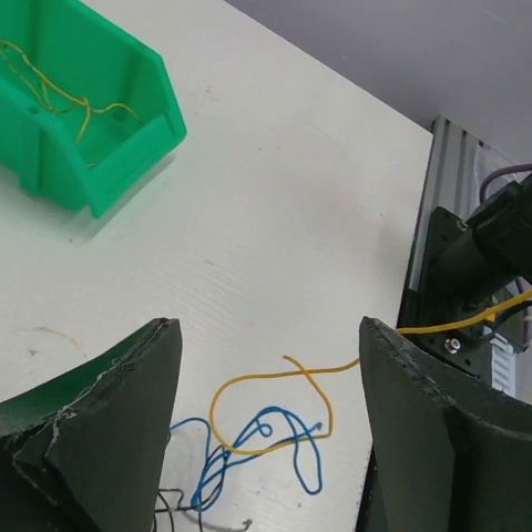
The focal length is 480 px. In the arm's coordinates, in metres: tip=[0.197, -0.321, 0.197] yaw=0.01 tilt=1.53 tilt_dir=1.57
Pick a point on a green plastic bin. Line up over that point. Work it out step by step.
Green plastic bin: at (79, 166)
Spot straight below the gripper: (147, 471)
Error right in the image: about -0.084 m
Error up in the image: about 0.160 m
Image right, in the arm's axes = (cos(yaw), sin(yaw)) = (cos(0.01), sin(0.01)) = (1.000, 0.010)
Image up, in the arm's axes = (-sin(yaw), cos(yaw)) = (-0.010, 1.000)
Move = error right * image right + error up * image up = -0.084 * (1.000, 0.010) + 0.160 * (-0.010, 1.000) = (-0.086, 0.159) m
Goal = tip + move = (0.197, -0.321) + (-0.086, 0.159) = (0.111, -0.162) m
Length of the move = sqrt((-0.086)^2 + 0.159^2) = 0.181 m
Lined up to begin with (within 0.02 m)? 0.181 >= 0.02, so no
